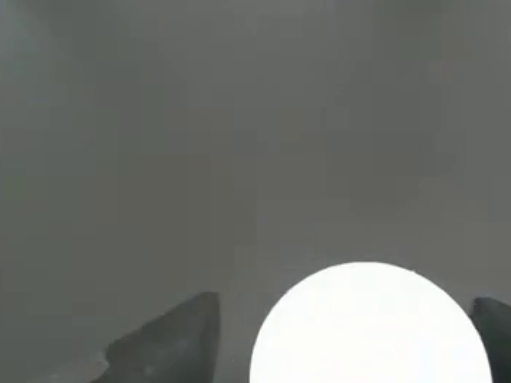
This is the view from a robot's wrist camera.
Operator: What's the depth of the white round lid in this frame?
A: 5 centimeters
B: 15 centimeters
C: 26 centimeters
D: 9 centimeters
Robot: D
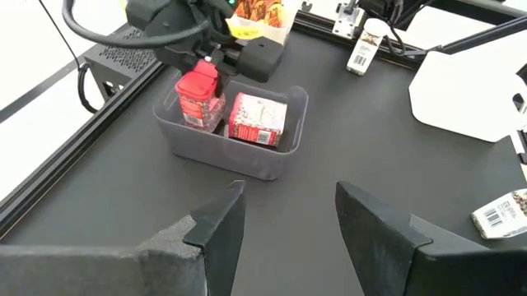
Operator: What's the depth of the lid at column 196, row 83 in this frame?
A: 159 centimeters
B: 36 centimeters
C: 75 centimeters
Robot: B
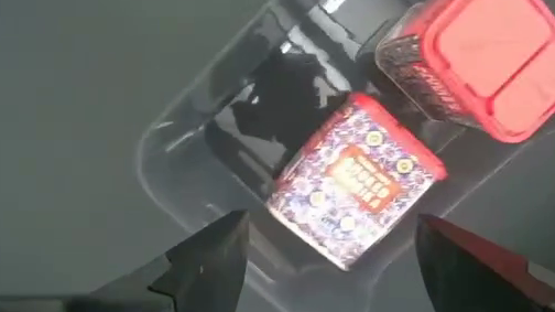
Operator: What's the depth of the pink-lidded tin at column 362, row 171 in this frame?
A: 11 centimeters
B: 33 centimeters
C: 6 centimeters
D: 19 centimeters
Robot: D
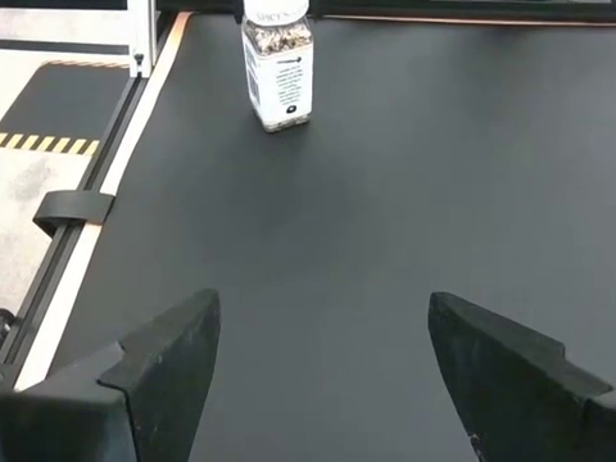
Operator: What's the depth of the white-lidded jar in this frame?
A: 50 centimeters
B: 28 centimeters
C: 90 centimeters
Robot: B
